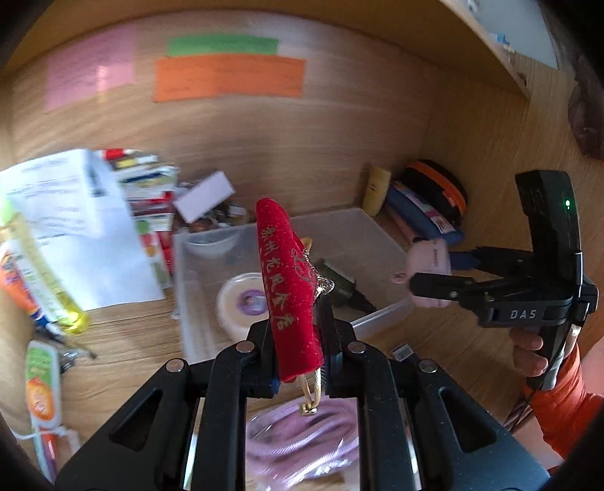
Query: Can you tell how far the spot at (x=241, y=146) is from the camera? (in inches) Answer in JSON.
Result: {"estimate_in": 11.4}
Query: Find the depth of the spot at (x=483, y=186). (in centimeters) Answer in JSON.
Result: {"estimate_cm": 32.9}
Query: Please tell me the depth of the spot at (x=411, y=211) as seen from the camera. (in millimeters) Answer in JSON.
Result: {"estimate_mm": 381}
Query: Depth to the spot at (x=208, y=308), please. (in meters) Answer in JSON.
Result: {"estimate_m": 0.264}
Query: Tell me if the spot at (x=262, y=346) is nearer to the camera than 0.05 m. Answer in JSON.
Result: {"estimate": false}
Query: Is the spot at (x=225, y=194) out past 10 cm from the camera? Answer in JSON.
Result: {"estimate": true}
